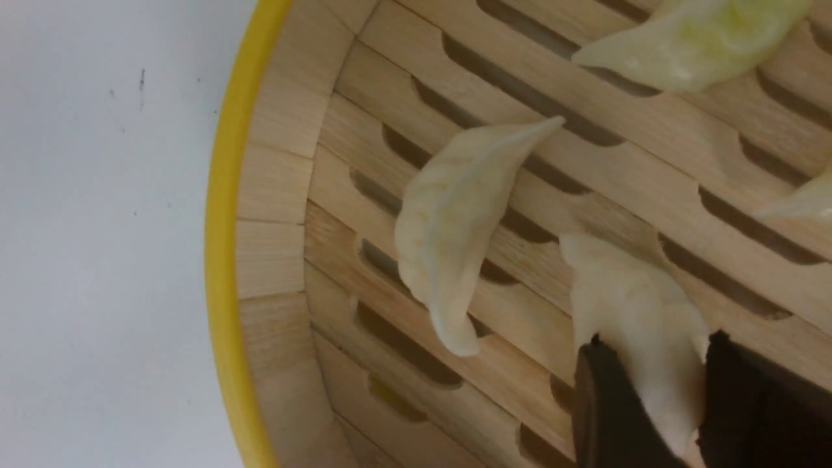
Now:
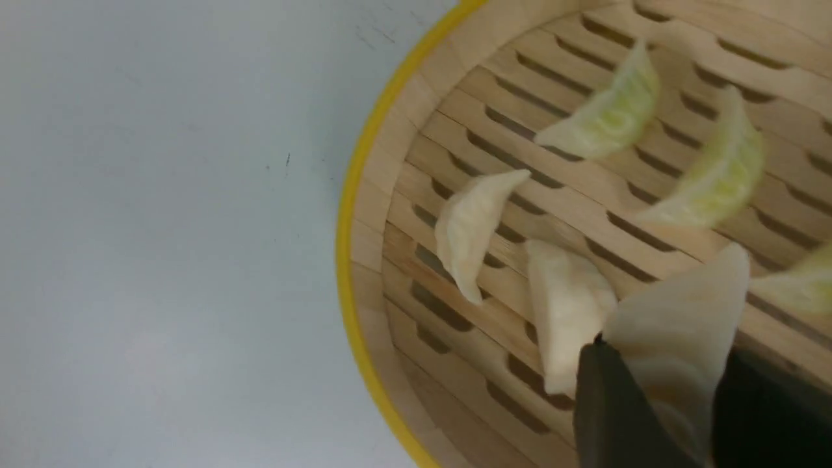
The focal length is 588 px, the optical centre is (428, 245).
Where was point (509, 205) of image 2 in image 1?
[523, 175]
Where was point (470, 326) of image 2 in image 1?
[458, 380]
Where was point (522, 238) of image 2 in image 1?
[548, 235]
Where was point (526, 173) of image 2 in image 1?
[558, 121]
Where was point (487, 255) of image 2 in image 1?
[486, 264]
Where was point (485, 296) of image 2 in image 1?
[482, 334]
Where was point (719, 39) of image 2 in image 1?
out of view
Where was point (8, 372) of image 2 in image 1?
out of view
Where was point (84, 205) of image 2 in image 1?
out of view
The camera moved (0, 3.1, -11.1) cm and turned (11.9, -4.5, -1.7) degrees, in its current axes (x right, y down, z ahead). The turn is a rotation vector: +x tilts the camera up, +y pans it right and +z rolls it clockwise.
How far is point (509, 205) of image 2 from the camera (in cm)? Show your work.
In image 1: (523, 175)
Lens distortion: small
Corrected for the turn = (523, 175) rotated by (-11.9, 4.5, 1.7) degrees = (571, 301)
Parallax in y = 301 - 205 = 96 px
Pixels from centre = 301 - 245 = 56 px
Depth = (focal length * move down - pixels from centre * move ahead) / parallax = (588 * 3.1 - 56 * (-11.1)) / 96 = (1822.8 - (-621.6)) / 96 = 2444.4 / 96 = 25.5 cm
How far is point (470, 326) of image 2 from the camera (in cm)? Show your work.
In image 1: (458, 380)
Lens distortion: small
Corrected for the turn = (458, 380) rotated by (-11.9, 4.5, 1.7) degrees = (502, 520)
Parallax in y = 520 - 326 = 194 px
Pixels from centre = 520 - 245 = 275 px
Depth = (focal length * move down - pixels from centre * move ahead) / parallax = (588 * 3.1 - 275 * (-11.1)) / 194 = (1822.8 - (-3052.5)) / 194 = 4875.3 / 194 = 25.1 cm
